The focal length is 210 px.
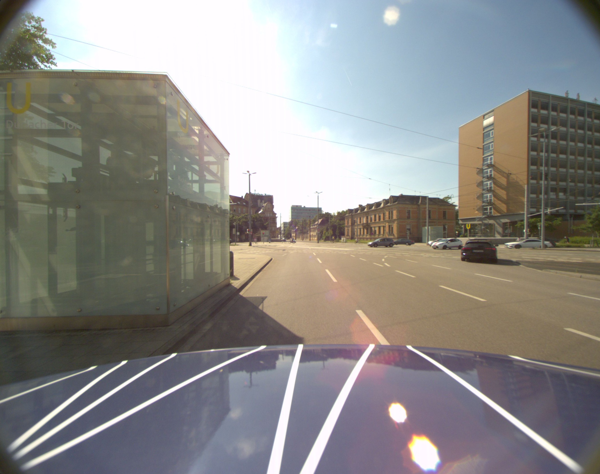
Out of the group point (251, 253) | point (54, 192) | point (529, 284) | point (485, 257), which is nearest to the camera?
point (54, 192)

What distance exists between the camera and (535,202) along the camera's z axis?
54097 millimetres

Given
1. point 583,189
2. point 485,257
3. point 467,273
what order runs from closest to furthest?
point 467,273
point 485,257
point 583,189

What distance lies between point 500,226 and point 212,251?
7915cm

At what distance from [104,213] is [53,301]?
1.61 m

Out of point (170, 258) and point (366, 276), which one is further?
point (366, 276)

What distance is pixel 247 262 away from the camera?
1442 cm

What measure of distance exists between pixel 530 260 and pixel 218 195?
68.8 feet

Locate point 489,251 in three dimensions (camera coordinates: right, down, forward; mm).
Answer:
(11076, 694, 12370)

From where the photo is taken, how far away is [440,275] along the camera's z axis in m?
8.99

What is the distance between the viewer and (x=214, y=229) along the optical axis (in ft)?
18.2

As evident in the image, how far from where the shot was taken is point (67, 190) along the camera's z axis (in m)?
3.32

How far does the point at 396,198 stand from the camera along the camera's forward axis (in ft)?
202

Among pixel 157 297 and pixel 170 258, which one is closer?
pixel 157 297

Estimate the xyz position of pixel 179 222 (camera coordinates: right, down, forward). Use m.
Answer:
(-2.24, -0.31, 3.87)

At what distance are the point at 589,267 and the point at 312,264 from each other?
15192 mm

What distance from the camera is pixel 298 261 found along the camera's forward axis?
15.4m

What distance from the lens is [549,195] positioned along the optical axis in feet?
181

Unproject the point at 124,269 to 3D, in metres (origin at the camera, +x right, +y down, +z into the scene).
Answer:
(-2.84, 0.49, 3.39)

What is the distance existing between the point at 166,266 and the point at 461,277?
10156mm

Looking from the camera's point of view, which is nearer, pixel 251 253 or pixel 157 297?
pixel 157 297

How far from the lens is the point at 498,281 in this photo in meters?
7.79

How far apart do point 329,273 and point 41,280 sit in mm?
8592
